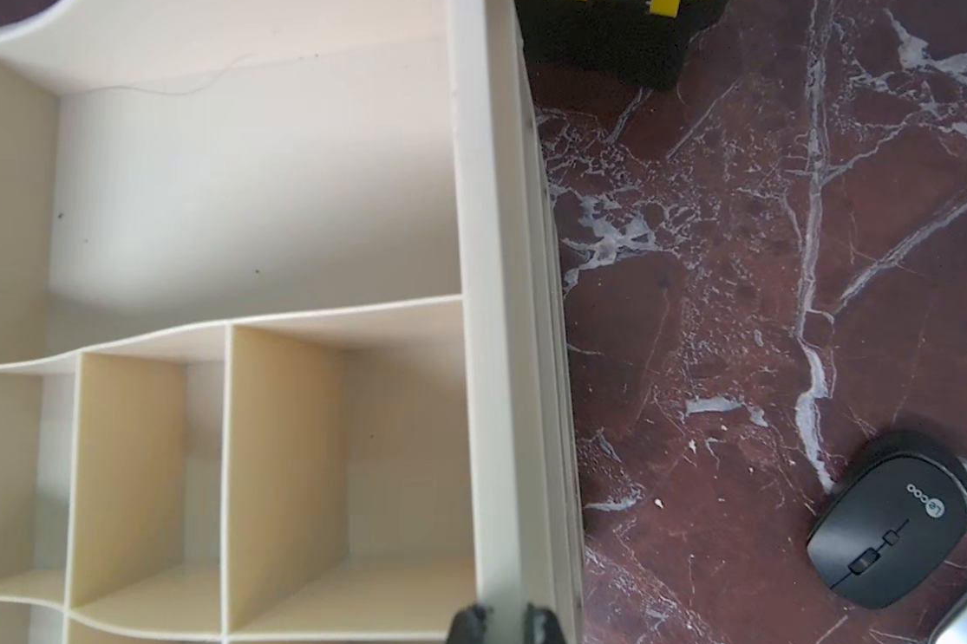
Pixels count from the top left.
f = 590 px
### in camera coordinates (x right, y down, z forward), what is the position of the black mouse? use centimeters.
(21.7, 11.0, 32.4)

